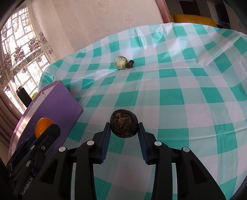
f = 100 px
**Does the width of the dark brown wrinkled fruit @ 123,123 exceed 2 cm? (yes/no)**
Yes.

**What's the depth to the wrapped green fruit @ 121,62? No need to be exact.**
39 cm.

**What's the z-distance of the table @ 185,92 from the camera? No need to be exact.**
19 cm.

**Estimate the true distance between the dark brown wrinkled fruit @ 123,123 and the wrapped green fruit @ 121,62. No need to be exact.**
34 cm.

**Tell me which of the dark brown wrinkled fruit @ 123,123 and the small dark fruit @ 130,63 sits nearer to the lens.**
The dark brown wrinkled fruit.

